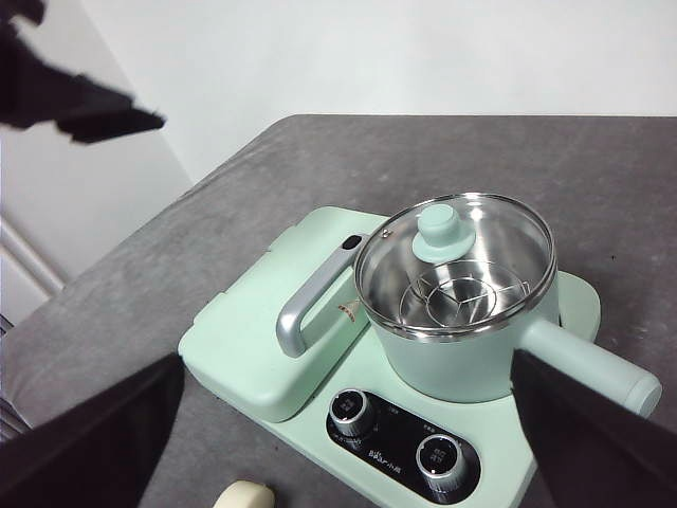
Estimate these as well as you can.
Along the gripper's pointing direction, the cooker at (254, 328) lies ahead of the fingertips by 31.3 cm.
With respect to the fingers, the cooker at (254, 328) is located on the left.
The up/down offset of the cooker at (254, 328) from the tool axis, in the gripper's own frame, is 17.2 cm down.
